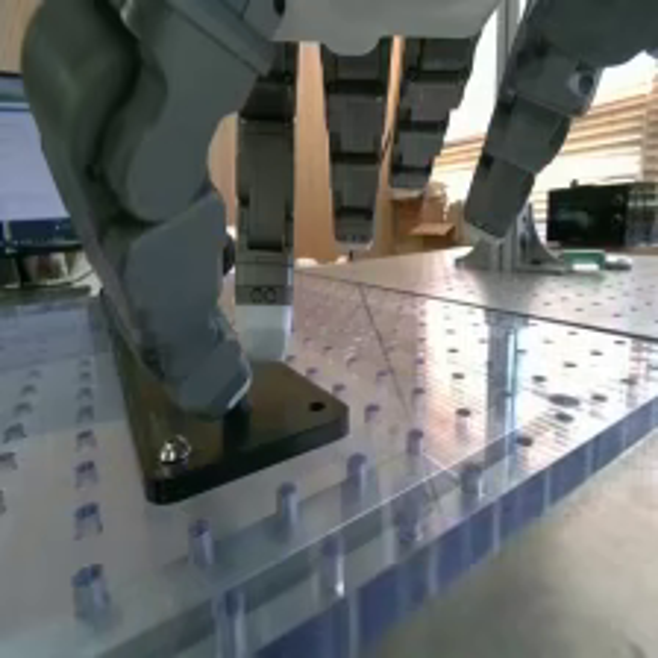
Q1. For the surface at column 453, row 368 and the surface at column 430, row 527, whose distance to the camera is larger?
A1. surface at column 453, row 368

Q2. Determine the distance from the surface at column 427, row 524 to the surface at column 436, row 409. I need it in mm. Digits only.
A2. 59

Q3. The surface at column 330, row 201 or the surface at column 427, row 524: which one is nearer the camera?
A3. surface at column 427, row 524

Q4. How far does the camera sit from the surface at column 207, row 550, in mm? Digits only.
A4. 95

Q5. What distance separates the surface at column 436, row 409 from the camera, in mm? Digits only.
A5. 157

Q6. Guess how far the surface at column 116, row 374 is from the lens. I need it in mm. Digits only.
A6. 217

